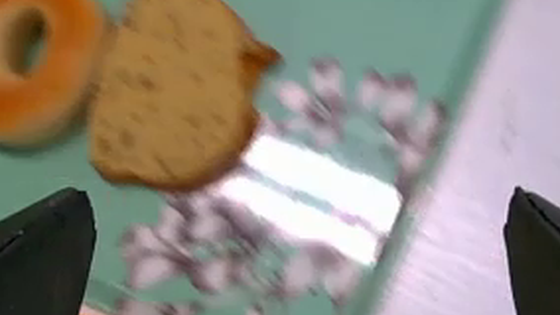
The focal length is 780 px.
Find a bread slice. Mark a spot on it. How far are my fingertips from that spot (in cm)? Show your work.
Where the fingertips would meet: at (299, 210), depth ≈ 14.9 cm
Bread slice: at (176, 121), depth ≈ 40.2 cm
Forward = object depth - fingertip depth = 40.2 - 14.9 = 25.3 cm
Right of the fingertips ≈ -7.4 cm
Down from the fingertips ≈ -1.8 cm
Straight-line distance = sqrt(forward^2 + right^2 + down^2) = sqrt(25.3^2 + (-7.4)^2 + (-1.8)^2) = 26.4 cm
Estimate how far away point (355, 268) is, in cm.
40.2
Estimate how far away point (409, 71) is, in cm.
42.8
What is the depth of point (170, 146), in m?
0.398
